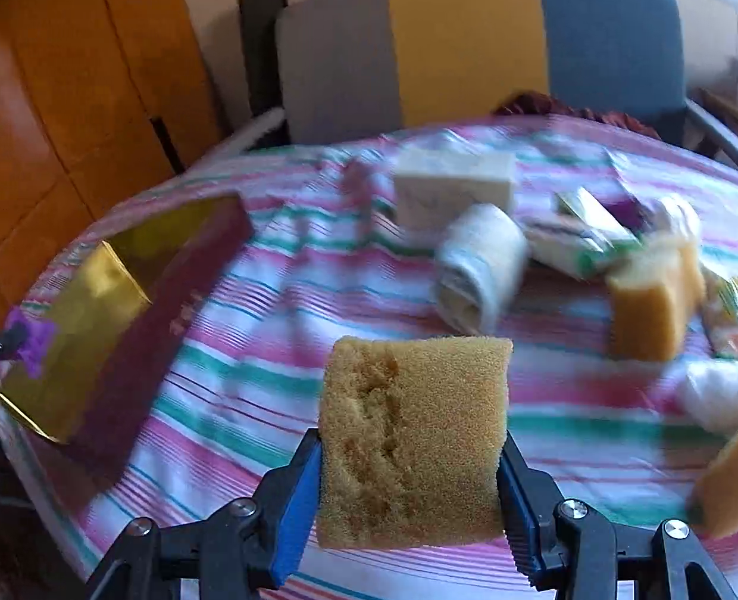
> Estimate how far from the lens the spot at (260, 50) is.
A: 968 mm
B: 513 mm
A
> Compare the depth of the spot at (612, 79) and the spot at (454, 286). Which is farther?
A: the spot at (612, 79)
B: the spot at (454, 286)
A
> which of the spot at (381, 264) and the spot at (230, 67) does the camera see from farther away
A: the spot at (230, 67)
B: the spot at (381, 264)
A
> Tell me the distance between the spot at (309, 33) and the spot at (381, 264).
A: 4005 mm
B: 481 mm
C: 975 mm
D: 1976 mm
C
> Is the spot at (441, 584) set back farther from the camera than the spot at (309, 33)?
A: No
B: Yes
A
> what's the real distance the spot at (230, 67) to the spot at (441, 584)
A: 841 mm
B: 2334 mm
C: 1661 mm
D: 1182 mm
C
